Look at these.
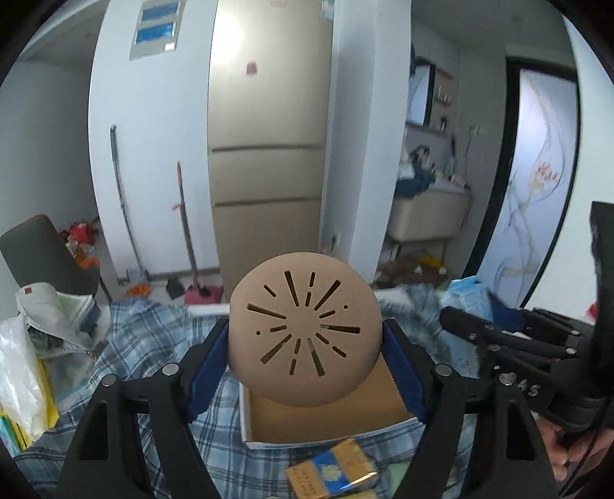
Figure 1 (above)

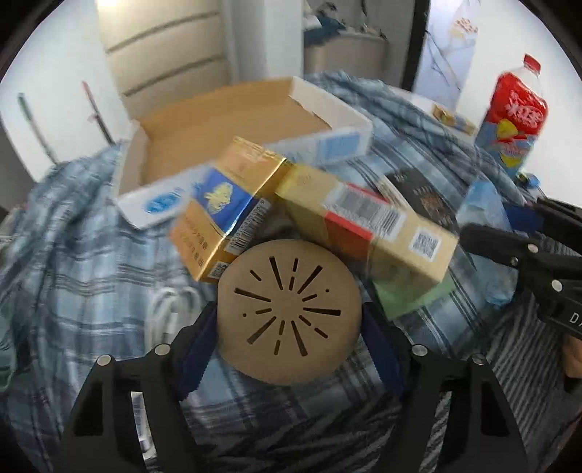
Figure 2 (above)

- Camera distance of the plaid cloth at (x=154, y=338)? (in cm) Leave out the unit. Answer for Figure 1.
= 31.6
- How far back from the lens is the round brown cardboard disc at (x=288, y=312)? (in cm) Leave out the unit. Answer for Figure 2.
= 10.4
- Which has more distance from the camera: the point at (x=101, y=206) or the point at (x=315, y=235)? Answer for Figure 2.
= point at (x=101, y=206)
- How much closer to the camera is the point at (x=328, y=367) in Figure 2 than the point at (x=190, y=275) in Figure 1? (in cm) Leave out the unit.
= 156.8
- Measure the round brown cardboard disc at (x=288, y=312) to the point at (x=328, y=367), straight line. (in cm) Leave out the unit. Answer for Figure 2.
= 3.3
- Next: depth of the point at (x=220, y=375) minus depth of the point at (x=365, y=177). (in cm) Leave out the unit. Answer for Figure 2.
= -9.0
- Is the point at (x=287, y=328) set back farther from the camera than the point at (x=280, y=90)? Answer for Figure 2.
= no
